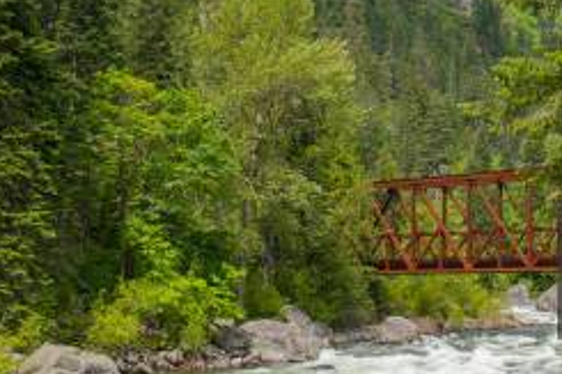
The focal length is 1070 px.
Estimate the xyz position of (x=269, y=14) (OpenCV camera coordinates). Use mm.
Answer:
(-416, -6447, 40271)

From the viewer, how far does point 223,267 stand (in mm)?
36108

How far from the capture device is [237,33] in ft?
135

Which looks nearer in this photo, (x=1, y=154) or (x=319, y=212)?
(x=1, y=154)

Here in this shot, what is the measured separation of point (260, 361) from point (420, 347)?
7313 millimetres

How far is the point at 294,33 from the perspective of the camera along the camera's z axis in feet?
135

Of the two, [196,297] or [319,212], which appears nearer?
[196,297]

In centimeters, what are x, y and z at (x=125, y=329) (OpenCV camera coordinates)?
(-424, 390, 3095)

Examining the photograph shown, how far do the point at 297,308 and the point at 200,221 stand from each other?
21.4 feet

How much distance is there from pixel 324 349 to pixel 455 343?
5645 mm

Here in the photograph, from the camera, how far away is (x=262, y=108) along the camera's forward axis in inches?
1541

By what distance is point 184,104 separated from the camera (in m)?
36.4

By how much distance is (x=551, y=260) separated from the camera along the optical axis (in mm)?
31830

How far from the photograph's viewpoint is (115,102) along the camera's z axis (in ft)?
117

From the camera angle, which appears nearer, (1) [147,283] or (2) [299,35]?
(1) [147,283]

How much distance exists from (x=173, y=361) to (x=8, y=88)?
886cm

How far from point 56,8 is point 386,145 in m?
39.5

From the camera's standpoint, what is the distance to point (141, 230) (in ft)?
114

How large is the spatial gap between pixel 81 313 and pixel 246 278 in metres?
8.99

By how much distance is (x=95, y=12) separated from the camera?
114ft

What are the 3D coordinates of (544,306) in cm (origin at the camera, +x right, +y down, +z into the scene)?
(1470, 670, 5907)
